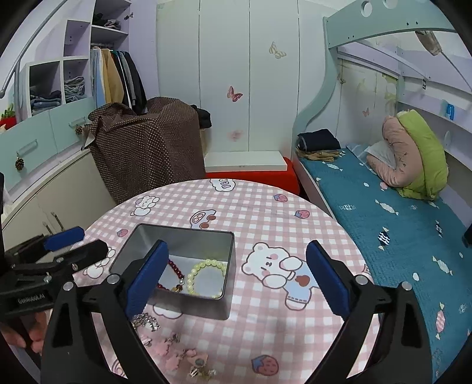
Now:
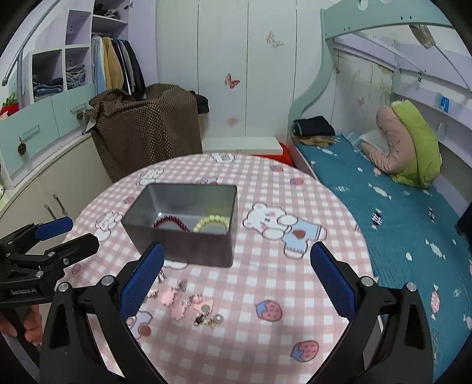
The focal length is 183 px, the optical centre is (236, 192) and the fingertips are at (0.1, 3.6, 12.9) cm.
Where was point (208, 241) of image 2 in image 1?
[200, 301]
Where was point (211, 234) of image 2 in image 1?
[204, 298]
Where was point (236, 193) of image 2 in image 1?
[233, 239]
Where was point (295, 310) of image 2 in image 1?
[292, 365]
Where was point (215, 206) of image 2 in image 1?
[211, 250]
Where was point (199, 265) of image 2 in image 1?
[194, 317]
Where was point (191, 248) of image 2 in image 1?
[185, 299]
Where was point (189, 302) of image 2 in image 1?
[183, 355]
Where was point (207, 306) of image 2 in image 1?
[201, 359]
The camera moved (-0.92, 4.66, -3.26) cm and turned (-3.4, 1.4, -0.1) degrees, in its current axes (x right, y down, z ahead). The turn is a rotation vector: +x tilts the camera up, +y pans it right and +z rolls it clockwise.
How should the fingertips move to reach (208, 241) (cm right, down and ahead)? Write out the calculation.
In image 1: (200, 301)
Lens distortion: too large to triangulate
Depth by eye ≈ 19.3 cm
Right of the camera = (x - centre x) · depth / focal length = (208 - 236) · 19.3 / 183 = -3.0 cm
Down from the camera = (y - centre y) · depth / focal length = (241 - 192) · 19.3 / 183 = 5.2 cm
From the fingertips = (right, down, depth) - fingertips = (-3.0, 5.2, 19.3) - (0.1, 3.6, 12.9) = (-3.1, 1.6, 6.4) cm
Is that point where the fingertips would close? no
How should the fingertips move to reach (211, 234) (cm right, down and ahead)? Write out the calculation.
In image 1: (204, 298)
Lens distortion: too large to triangulate
Depth by eye ≈ 18.5 cm
Right of the camera ≈ -2.5 cm
Down from the camera ≈ 4.4 cm
From the fingertips = (right, down, depth) - fingertips = (-2.5, 4.4, 18.5) - (0.1, 3.6, 12.9) = (-2.6, 0.8, 5.6) cm
Is that point where the fingertips would close? no
